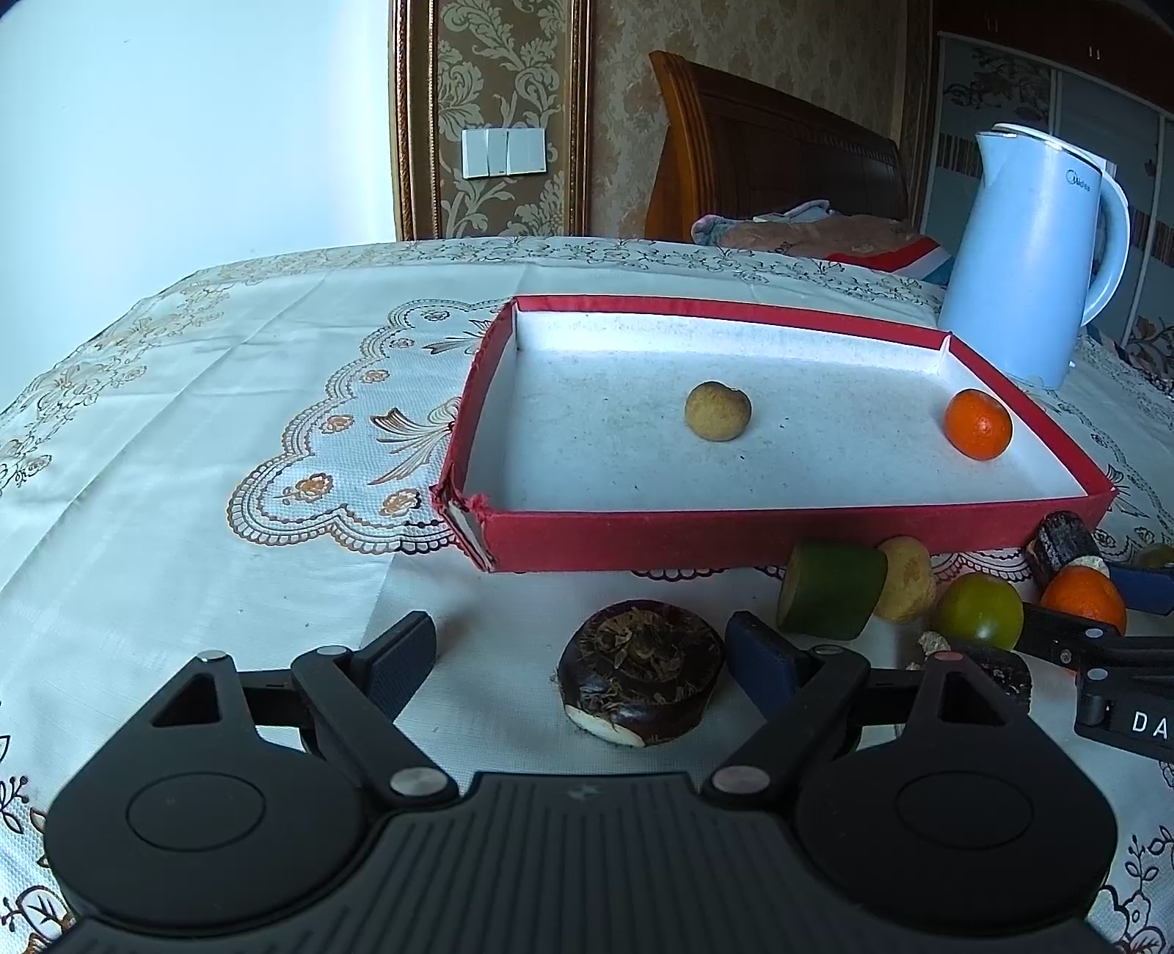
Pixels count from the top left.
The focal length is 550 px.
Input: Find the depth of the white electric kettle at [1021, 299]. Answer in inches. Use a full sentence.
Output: The camera sees the white electric kettle at [1021, 299] at a depth of 13.5 in.
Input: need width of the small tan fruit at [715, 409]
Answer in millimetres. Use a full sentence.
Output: The small tan fruit at [715, 409] has a width of 30 mm.
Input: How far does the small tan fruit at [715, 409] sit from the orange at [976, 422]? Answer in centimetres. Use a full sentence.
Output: The real-world distance between the orange at [976, 422] and the small tan fruit at [715, 409] is approximately 15.4 cm.
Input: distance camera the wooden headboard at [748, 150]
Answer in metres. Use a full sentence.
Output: The camera is separated from the wooden headboard at [748, 150] by 1.162 m.
